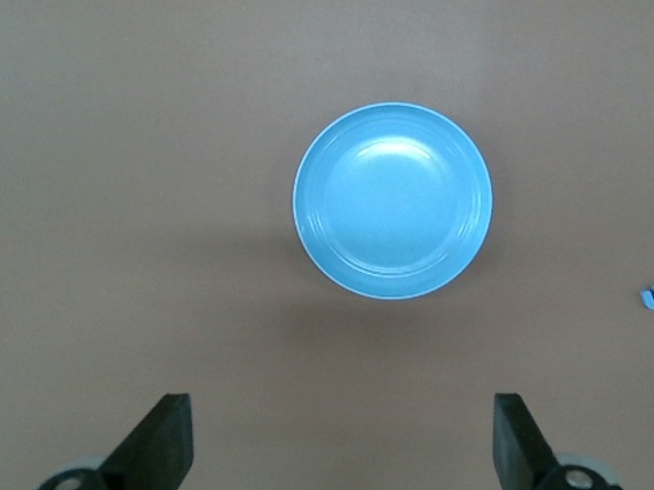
- Which way, and how far, should the hand shift sideways to be centered on the blue plate seen at (x=393, y=191)? Use centimeters. Roughly is fine.
- right by 3 centimeters
- The blue plate seen at (x=393, y=191): how far in front of the fingers, along the direction the hand points? Use centimeters. Roughly is fine.
- 37 centimeters
